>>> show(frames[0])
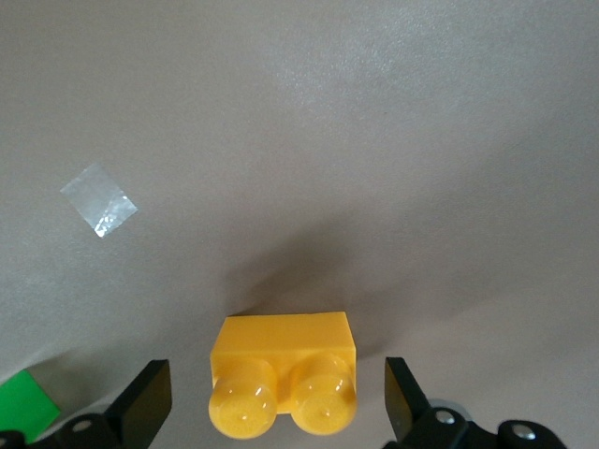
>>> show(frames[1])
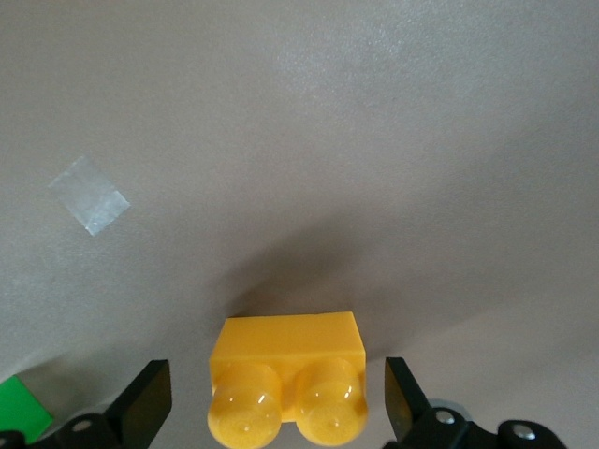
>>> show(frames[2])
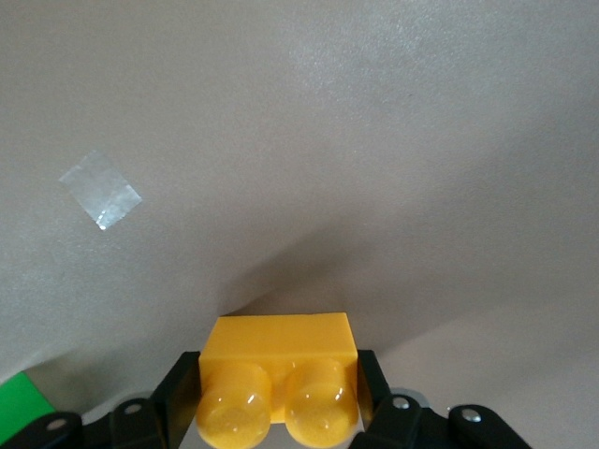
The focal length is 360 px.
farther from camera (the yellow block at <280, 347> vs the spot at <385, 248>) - The spot at <385, 248>.
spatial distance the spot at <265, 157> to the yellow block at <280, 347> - 3 inches.
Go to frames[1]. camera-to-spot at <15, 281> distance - 7 inches.
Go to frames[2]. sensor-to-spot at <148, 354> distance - 7 inches.
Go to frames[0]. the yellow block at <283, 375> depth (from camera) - 6 inches.
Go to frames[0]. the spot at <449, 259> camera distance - 7 inches.
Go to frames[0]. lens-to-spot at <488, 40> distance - 7 inches.
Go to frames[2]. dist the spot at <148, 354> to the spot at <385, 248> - 5 inches.
